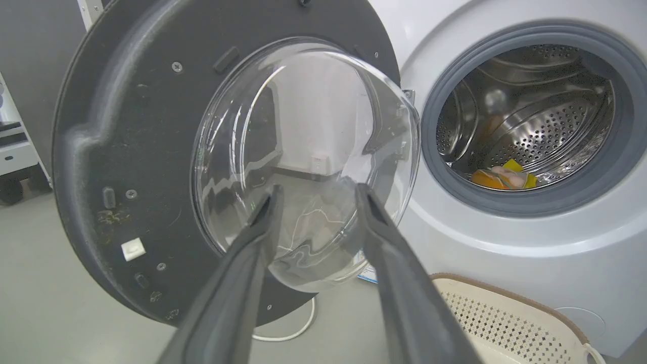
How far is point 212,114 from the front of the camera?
0.716ft

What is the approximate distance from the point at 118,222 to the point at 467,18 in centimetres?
52.9

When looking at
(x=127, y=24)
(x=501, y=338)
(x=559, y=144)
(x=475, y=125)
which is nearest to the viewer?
(x=127, y=24)

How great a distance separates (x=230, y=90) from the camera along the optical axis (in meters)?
0.222

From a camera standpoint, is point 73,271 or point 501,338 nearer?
point 501,338

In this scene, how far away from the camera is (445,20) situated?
0.390 metres

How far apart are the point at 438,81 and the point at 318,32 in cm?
27.9

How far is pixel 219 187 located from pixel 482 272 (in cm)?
58.2

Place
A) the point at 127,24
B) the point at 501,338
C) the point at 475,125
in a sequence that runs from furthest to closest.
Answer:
the point at 475,125 → the point at 501,338 → the point at 127,24

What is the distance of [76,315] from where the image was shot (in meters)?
0.681

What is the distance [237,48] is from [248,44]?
11 mm

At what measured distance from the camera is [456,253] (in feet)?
1.786

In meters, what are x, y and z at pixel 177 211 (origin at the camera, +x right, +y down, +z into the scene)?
(-0.128, 0.031, 0.219)

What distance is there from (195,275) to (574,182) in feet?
2.035

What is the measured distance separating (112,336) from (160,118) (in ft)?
2.505

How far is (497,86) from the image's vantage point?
699 mm

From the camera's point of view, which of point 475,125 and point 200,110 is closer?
point 200,110

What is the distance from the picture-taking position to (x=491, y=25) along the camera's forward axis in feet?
1.230

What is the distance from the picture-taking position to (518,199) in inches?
18.55

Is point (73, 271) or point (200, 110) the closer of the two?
point (200, 110)

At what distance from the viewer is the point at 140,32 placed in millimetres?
177

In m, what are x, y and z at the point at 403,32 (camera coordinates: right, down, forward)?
(0.142, -0.252, 0.422)

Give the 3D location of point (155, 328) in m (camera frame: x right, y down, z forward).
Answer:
(-0.437, 0.402, 0.634)
